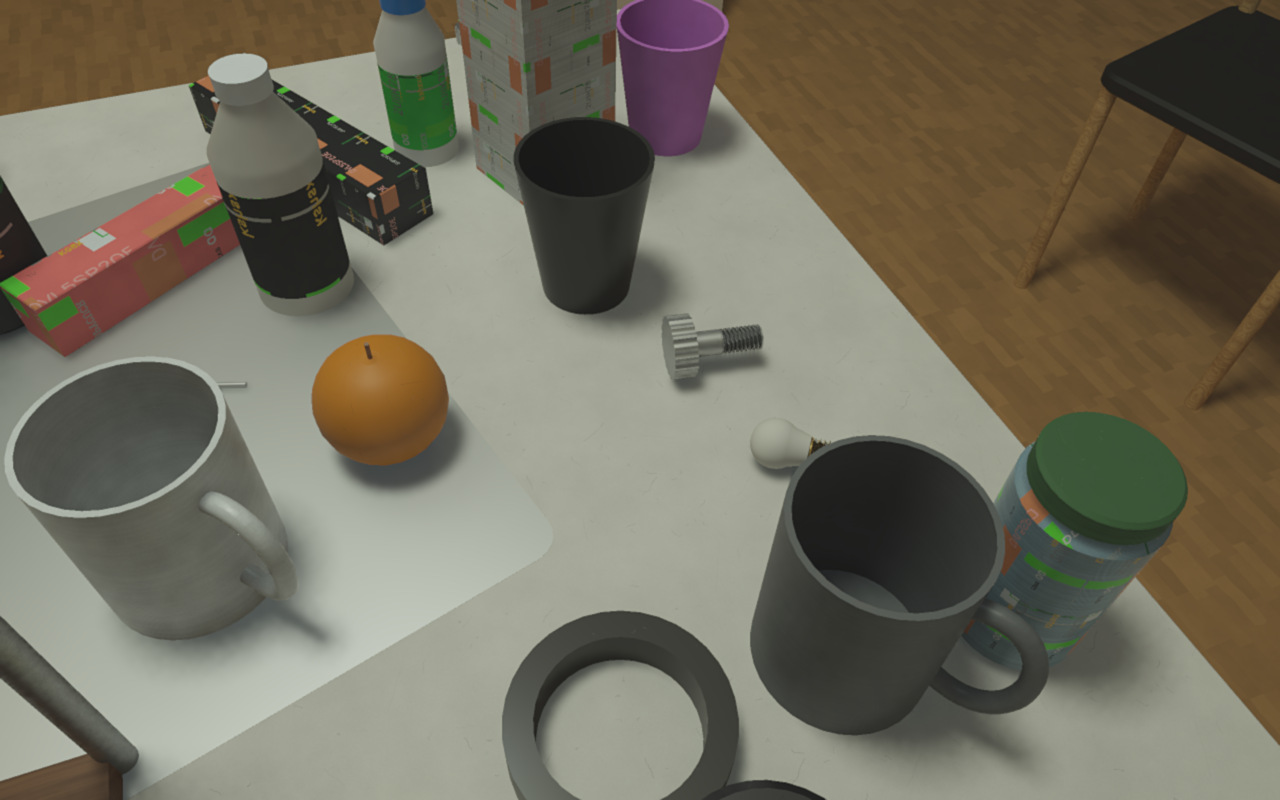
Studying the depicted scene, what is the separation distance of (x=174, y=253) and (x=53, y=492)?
0.224 metres

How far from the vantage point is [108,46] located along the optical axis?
2316mm

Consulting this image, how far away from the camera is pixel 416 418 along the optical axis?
1.583 feet

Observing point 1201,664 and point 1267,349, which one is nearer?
point 1201,664

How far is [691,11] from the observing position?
2.272 feet

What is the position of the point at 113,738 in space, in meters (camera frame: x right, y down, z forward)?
(-0.220, 0.142, 0.390)

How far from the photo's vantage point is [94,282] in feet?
1.821

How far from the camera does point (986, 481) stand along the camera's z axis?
52.5 centimetres

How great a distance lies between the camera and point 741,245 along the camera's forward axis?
25.65 inches

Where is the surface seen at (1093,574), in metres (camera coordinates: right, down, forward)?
(0.184, 0.071, 0.377)

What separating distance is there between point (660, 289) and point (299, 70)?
39.4 centimetres

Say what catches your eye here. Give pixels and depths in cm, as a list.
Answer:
- bottle (276,192): 52.2 cm
- mug (168,532): 38.9 cm

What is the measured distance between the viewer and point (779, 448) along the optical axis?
0.506 metres

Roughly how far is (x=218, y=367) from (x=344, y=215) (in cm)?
14.8

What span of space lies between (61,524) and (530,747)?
0.210 meters

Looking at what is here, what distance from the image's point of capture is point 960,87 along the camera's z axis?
2322 millimetres

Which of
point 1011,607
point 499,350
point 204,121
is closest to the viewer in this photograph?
point 1011,607

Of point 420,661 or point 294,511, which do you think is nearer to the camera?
point 420,661
